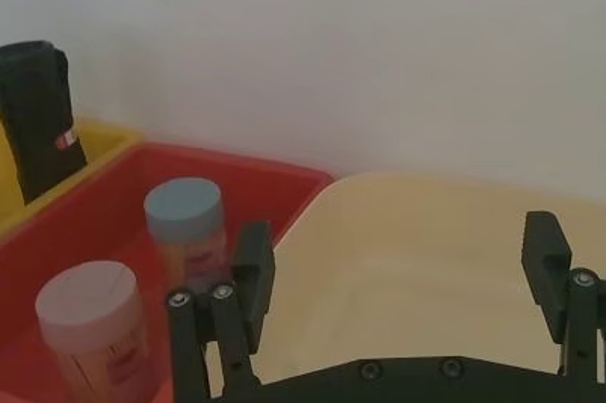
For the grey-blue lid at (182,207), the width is 4.7 centimetres.
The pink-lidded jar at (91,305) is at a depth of 30.1 centimetres.
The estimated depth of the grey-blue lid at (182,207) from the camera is 38.2 centimetres.
